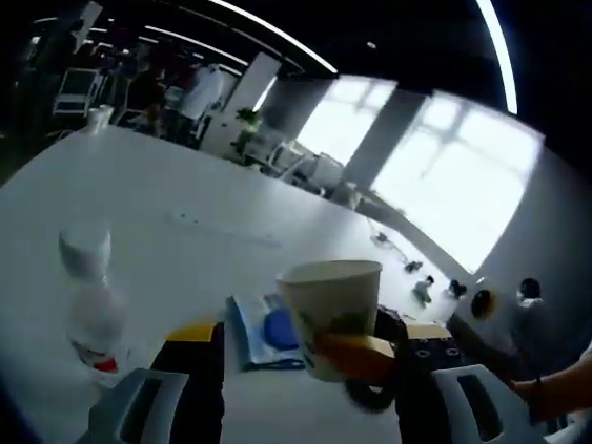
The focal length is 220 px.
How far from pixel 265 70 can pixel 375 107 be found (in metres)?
3.18

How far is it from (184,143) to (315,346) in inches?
110.55

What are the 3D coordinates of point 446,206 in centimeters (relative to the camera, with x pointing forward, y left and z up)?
(200.6, -161.0, 18.1)

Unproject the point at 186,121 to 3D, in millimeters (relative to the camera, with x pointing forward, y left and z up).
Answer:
(2133, 1245, 1149)

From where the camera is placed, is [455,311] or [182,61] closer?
[455,311]

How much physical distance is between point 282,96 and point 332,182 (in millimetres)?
4326

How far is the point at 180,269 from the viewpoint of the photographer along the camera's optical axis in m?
0.32

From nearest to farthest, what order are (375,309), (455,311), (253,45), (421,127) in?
(375,309)
(455,311)
(421,127)
(253,45)

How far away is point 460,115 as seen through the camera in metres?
1.94

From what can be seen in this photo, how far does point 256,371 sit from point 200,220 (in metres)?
0.34

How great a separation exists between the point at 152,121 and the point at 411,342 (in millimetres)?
2725

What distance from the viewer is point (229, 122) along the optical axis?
2.79 m

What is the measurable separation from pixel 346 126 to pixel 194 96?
251.1 cm

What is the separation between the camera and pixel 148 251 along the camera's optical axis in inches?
11.94

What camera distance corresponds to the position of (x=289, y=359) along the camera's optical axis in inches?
10.44

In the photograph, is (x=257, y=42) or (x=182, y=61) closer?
(x=182, y=61)

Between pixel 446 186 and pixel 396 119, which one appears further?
pixel 396 119

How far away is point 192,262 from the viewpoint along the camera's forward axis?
0.34 m

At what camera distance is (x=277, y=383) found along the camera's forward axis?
22.9 cm

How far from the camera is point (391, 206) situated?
2.51m

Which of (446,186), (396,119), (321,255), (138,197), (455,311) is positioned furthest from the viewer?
(396,119)

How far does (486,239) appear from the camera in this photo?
1.59m

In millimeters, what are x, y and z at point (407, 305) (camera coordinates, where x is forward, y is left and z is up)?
(631, -365, -275)
